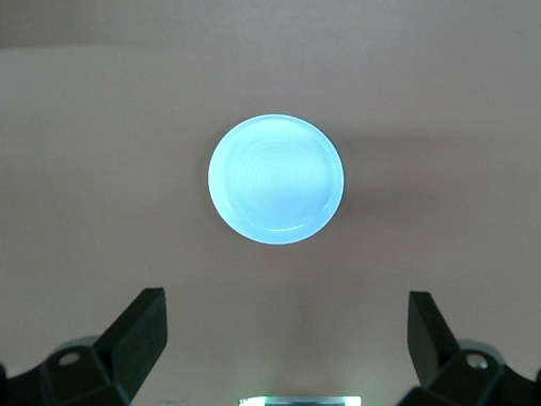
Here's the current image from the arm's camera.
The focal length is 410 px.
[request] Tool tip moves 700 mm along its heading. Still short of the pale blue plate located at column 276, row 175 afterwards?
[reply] no
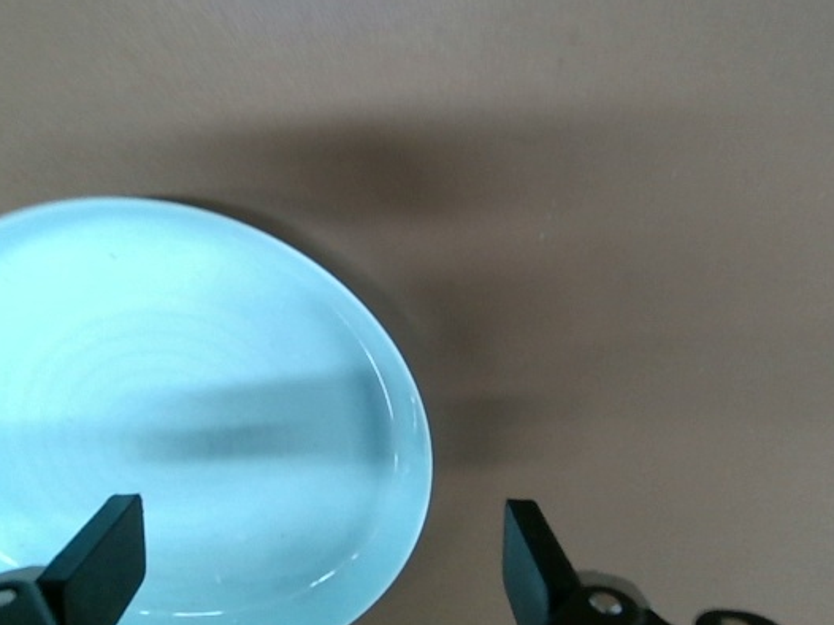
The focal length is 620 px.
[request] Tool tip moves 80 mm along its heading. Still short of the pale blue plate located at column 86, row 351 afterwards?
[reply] no
